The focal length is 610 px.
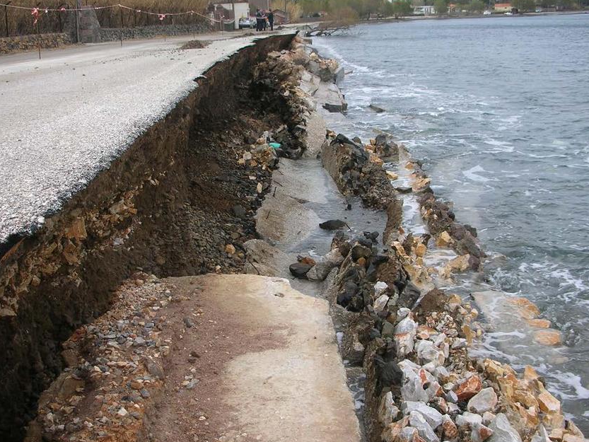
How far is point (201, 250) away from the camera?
6450 mm

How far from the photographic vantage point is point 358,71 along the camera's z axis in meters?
35.9

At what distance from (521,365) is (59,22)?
877 inches

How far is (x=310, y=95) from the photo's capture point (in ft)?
62.4

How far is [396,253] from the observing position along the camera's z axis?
7653 mm

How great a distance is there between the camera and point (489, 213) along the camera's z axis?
10.9 meters

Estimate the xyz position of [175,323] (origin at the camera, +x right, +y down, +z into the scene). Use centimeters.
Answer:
(-92, 79, 461)

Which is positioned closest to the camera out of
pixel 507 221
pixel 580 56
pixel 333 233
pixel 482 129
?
pixel 333 233

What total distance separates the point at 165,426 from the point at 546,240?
7.76 meters

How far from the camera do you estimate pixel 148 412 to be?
3.57 metres

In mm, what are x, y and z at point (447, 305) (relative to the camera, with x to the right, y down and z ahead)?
(1614, 887, 6467)

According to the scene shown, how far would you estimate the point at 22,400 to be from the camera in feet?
10.9

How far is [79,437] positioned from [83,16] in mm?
23558

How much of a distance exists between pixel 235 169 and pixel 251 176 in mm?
306

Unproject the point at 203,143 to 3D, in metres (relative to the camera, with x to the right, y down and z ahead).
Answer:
(-1.42, -1.21, 9.41)

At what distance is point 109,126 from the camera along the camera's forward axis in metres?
6.56

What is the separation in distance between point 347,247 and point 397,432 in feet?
12.3

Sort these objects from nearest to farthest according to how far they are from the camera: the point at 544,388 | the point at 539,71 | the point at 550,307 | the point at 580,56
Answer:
the point at 544,388 < the point at 550,307 < the point at 539,71 < the point at 580,56

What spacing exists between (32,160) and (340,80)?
2570 centimetres

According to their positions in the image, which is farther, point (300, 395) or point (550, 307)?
point (550, 307)

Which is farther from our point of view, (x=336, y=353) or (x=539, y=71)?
(x=539, y=71)

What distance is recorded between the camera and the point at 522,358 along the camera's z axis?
608 centimetres

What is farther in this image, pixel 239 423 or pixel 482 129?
pixel 482 129
